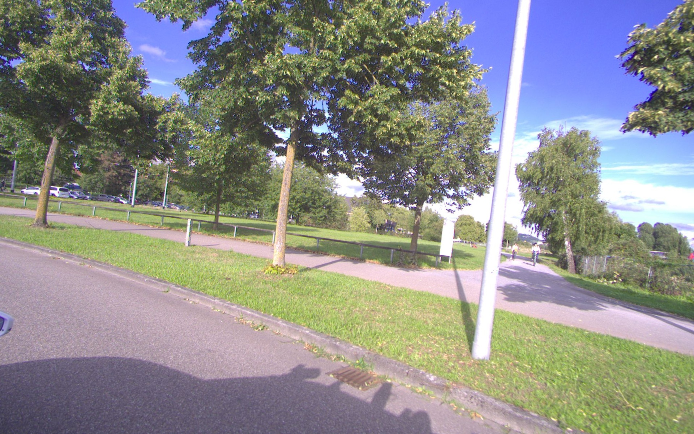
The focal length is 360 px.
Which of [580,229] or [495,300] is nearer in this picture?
[495,300]

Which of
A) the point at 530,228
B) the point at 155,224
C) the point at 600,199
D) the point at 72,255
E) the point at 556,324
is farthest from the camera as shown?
the point at 530,228

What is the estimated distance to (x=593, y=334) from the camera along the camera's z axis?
6585 millimetres

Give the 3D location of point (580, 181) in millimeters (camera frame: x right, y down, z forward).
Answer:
(19326, -3638, 29755)

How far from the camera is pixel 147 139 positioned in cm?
1443

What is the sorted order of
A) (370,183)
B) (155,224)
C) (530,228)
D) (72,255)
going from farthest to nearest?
(530,228) > (155,224) > (370,183) > (72,255)

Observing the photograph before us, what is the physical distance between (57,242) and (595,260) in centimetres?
3184

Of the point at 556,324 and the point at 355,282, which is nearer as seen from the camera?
the point at 556,324

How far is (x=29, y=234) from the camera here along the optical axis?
413 inches

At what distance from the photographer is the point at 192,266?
8.58m

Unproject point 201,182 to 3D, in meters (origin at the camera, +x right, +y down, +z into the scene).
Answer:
(-7.75, -2.24, 18.72)

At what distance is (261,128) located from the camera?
9107 mm

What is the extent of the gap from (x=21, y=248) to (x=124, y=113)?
513 centimetres

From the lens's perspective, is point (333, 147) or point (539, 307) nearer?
point (539, 307)

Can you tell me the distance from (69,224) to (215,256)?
8.75m

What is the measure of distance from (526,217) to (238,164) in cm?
2930

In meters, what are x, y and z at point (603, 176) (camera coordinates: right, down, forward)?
(19.38, -3.67, 27.16)

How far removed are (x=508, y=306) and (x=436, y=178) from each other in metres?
7.54

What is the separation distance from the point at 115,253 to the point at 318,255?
23.8ft

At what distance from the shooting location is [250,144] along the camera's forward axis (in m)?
9.12

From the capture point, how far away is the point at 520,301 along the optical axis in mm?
9237

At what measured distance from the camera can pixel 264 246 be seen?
15.7 meters

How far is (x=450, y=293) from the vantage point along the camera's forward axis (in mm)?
9238
